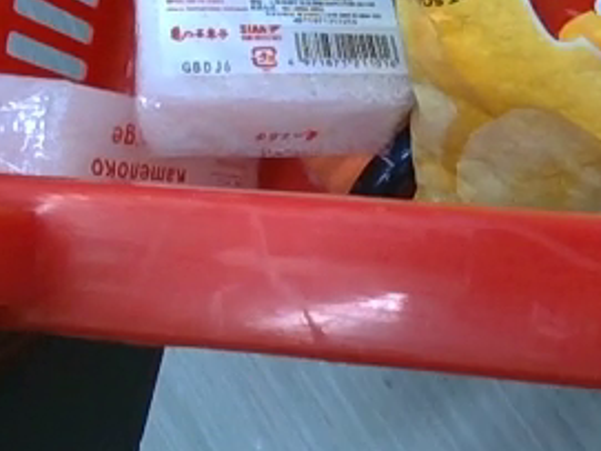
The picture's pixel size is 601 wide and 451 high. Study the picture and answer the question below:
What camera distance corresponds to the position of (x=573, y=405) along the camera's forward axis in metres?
0.29

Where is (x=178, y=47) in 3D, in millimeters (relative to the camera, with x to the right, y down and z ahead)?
(-28, -42, 207)

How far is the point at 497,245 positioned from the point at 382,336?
0.01 metres

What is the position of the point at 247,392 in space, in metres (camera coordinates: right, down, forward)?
(-0.018, 0.058, 0.317)

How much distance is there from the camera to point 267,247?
0.07 meters

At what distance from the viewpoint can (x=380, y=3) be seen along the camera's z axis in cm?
21.5

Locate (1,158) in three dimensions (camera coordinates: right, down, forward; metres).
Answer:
(-0.069, -0.016, 0.211)

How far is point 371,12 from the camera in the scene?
21.4 cm

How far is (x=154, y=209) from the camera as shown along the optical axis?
0.250 ft

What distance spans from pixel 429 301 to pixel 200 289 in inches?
0.77

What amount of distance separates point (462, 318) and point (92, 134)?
0.535ft

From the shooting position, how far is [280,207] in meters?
0.07

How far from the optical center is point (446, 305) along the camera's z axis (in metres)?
0.07

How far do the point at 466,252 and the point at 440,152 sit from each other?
0.380ft

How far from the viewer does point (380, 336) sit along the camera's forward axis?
72 millimetres

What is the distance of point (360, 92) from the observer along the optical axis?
208 mm

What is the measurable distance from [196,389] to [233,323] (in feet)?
0.83
